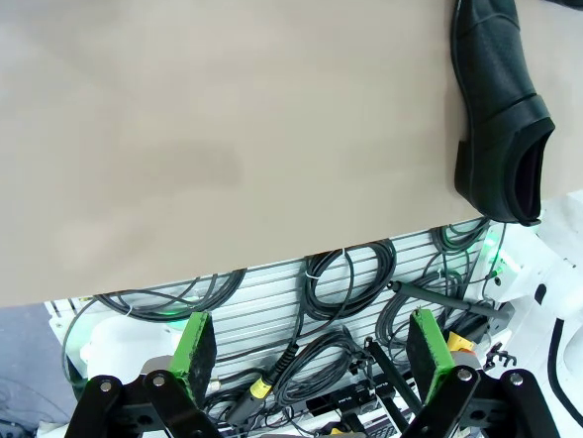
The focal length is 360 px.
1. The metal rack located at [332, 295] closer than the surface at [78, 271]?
No
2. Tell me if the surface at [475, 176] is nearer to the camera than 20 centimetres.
No
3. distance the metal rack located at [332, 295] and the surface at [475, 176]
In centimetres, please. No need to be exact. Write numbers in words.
Thirty-five centimetres
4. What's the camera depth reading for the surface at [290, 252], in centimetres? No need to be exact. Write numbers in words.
Thirty-four centimetres
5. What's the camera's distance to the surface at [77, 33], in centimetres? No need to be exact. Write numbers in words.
Nineteen centimetres
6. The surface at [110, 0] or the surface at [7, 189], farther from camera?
The surface at [7, 189]
